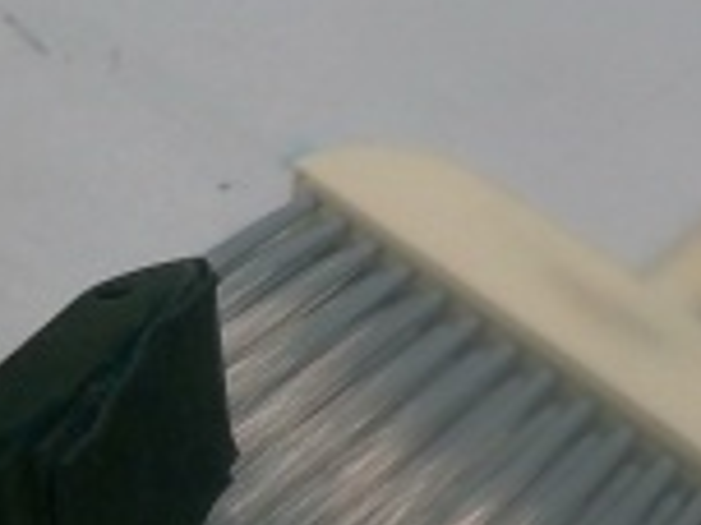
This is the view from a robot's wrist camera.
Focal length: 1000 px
How far back from the lens is the grey-bristled cream brush located at (634, 352)?
=> ~19.1cm
How far back from the lens is point (177, 227)?
=> ~24.0cm
How far back from the lens is point (555, 315)?
=> ~19.7cm
How far back from the lens is point (136, 435)?
=> ~8.3cm
How far back from the lens is point (232, 283)?
=> ~20.4cm
How far back from the lens is point (325, 347)?
=> ~19.5cm
